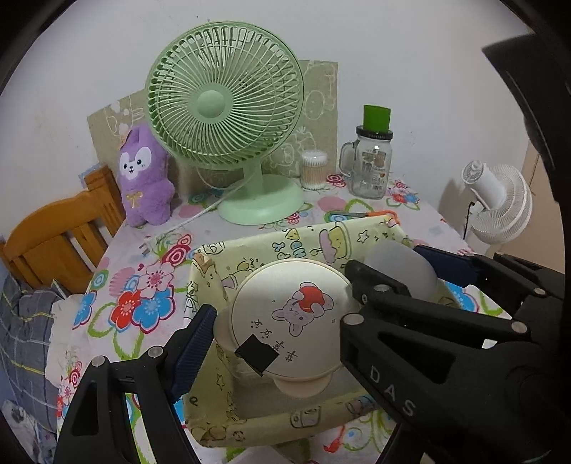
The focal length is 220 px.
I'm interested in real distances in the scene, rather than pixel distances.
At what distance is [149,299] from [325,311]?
0.873 feet

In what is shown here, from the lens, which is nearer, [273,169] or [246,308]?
[246,308]

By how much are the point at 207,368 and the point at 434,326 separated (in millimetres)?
135

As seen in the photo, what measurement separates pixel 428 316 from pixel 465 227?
2.361 ft

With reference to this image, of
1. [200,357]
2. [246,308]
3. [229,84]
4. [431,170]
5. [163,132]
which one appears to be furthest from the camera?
[431,170]

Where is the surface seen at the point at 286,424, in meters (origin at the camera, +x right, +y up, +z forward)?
(-0.001, -0.087, 0.084)

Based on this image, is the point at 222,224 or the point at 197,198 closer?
the point at 222,224

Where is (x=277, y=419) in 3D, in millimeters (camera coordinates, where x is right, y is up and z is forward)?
(-5, -86, 87)

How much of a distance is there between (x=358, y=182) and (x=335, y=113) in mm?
183

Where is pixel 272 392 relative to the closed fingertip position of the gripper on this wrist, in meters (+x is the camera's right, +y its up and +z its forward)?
(-0.013, -0.095, 0.039)

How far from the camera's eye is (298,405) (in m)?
0.160

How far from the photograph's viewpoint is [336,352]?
10.0 cm

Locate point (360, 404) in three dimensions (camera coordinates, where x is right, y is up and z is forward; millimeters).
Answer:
(38, -80, 87)

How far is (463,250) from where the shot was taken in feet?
0.973

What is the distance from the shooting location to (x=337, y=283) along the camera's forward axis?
4.90 inches

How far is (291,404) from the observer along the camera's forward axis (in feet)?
0.527

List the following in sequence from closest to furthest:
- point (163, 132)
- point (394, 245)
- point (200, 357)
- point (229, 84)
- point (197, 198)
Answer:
point (200, 357) → point (394, 245) → point (229, 84) → point (163, 132) → point (197, 198)

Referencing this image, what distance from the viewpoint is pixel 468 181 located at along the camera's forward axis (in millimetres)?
461

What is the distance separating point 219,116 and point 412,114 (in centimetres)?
51.4

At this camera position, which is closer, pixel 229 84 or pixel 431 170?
pixel 229 84

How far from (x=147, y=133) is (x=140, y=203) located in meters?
0.148

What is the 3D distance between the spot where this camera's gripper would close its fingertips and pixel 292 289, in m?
0.015

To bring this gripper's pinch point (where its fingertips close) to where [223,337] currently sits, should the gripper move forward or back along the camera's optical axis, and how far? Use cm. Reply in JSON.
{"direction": "back", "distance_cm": 2.6}

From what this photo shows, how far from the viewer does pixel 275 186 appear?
425 mm

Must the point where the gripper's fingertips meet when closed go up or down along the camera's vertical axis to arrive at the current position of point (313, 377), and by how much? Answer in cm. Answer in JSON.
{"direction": "down", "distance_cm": 2.8}

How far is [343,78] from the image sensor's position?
370 mm

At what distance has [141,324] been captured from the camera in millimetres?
232
